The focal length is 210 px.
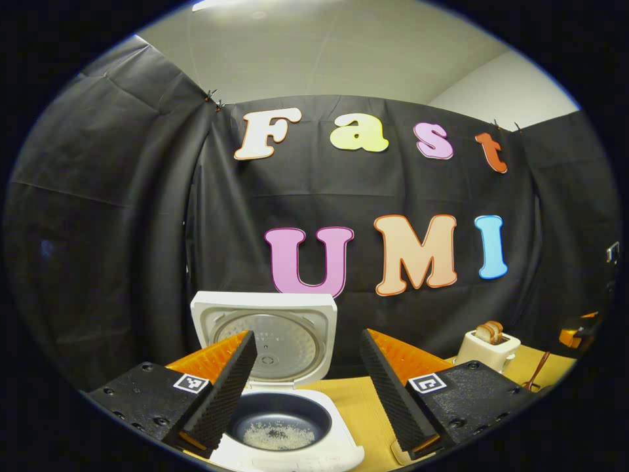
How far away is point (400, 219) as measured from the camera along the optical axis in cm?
68.6

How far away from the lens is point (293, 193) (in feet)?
2.495

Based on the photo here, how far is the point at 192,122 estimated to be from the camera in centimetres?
69.4

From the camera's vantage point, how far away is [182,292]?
23.31 inches

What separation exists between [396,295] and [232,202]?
2.384ft

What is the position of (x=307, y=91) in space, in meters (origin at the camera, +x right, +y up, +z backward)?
(-0.031, 0.927, -0.917)

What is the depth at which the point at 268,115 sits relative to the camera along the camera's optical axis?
33.73 inches

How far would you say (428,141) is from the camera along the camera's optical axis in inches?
30.41

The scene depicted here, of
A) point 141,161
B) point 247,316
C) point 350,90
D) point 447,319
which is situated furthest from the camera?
point 350,90

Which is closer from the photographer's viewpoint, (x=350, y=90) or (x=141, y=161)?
(x=141, y=161)

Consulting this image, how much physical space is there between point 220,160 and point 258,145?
0.183 meters

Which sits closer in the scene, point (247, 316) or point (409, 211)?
point (247, 316)

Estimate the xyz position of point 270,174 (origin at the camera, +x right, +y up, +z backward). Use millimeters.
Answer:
(-171, 276, -786)

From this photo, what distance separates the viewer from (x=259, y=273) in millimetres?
730

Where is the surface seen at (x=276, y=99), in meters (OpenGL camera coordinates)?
(-0.197, 0.824, -0.881)

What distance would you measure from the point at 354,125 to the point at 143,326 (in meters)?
1.168

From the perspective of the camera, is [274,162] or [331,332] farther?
[274,162]

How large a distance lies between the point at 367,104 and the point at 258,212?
2.649 feet

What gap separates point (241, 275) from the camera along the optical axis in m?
0.707

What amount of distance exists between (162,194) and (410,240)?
0.880 meters

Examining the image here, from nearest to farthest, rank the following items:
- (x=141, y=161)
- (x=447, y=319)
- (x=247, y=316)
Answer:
(x=247, y=316), (x=141, y=161), (x=447, y=319)

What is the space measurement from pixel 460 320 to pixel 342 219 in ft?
2.287

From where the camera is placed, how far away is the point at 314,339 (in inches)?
11.32
